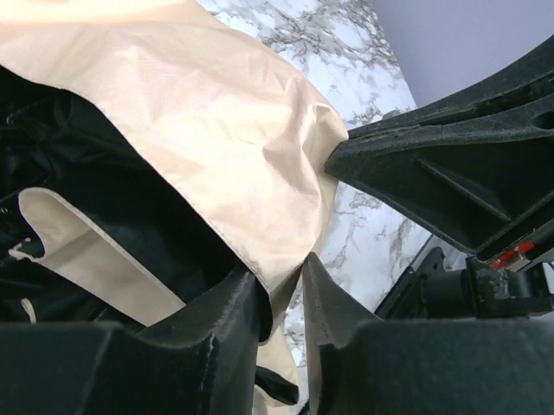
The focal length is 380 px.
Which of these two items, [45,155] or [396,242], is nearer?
[45,155]

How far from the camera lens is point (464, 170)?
15.0 centimetres

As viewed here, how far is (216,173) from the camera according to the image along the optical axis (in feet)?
0.415

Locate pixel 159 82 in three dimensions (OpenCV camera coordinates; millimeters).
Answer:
(-40, -43, 131)

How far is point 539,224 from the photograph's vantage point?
0.471ft

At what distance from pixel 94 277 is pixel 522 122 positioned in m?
0.203

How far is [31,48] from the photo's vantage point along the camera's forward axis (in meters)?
0.135

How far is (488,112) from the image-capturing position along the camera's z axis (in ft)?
0.477

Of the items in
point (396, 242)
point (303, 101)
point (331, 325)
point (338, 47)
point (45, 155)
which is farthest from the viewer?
point (338, 47)

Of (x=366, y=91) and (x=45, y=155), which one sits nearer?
(x=45, y=155)

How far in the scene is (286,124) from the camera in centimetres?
14.7

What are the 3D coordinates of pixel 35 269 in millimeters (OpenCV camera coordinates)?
(-128, 33, 206)

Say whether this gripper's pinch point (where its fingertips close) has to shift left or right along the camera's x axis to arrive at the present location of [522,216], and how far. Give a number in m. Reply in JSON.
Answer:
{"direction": "right", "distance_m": 0.098}

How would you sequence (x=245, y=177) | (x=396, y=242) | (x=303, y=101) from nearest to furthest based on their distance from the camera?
(x=245, y=177)
(x=303, y=101)
(x=396, y=242)

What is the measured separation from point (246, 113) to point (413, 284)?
40.5 cm

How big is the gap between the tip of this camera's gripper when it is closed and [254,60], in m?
0.083

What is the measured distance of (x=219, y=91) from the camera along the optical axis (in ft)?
0.456

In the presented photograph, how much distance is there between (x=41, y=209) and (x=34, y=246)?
18 millimetres

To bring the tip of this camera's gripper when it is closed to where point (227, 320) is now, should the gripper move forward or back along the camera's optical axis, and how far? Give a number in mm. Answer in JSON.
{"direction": "back", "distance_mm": 69}

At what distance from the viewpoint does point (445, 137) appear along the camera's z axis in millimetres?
138

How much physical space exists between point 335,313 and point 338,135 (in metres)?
0.087

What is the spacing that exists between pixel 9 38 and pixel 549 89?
0.198m

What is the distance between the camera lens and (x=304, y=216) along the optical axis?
5.34 inches

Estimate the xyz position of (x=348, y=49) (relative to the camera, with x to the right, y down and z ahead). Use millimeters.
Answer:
(105, -232, 547)

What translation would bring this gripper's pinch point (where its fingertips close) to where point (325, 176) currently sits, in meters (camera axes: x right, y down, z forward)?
(0.018, -0.034, 0.011)

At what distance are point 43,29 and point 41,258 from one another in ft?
0.307
